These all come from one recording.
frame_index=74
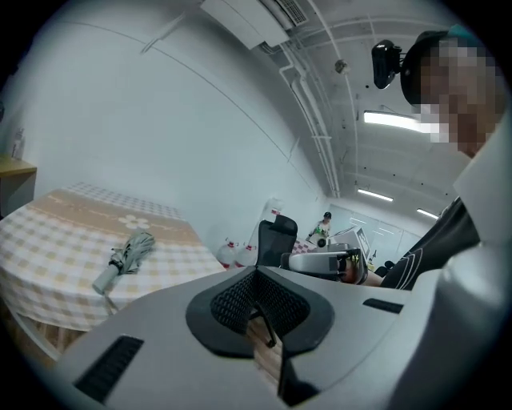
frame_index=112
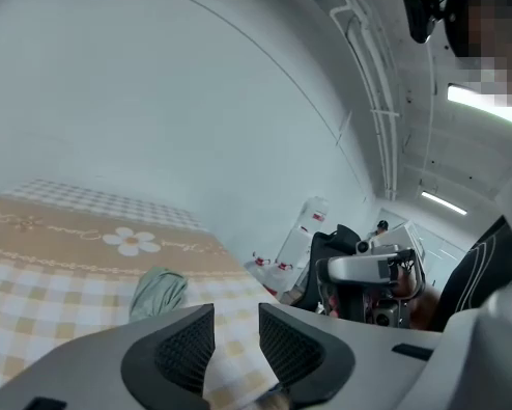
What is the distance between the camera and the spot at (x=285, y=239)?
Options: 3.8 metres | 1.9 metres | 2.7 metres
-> 1.9 metres
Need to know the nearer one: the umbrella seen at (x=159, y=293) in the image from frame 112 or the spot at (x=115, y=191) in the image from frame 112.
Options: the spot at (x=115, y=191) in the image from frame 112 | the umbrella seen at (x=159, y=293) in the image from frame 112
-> the umbrella seen at (x=159, y=293) in the image from frame 112
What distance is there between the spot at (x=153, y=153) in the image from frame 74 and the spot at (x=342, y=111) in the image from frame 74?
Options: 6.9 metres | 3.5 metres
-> 3.5 metres
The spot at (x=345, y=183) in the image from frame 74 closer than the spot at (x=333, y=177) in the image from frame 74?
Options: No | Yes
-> No
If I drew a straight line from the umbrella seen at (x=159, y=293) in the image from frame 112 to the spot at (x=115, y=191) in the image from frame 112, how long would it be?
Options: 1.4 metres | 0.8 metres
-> 0.8 metres
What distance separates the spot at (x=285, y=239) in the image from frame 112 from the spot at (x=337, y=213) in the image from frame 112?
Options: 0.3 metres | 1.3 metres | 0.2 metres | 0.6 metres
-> 1.3 metres
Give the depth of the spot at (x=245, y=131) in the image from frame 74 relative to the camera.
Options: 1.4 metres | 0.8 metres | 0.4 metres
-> 1.4 metres
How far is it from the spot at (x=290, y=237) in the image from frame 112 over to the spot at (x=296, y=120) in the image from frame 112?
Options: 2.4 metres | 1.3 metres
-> 1.3 metres
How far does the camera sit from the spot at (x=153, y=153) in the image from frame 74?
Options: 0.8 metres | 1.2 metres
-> 0.8 metres
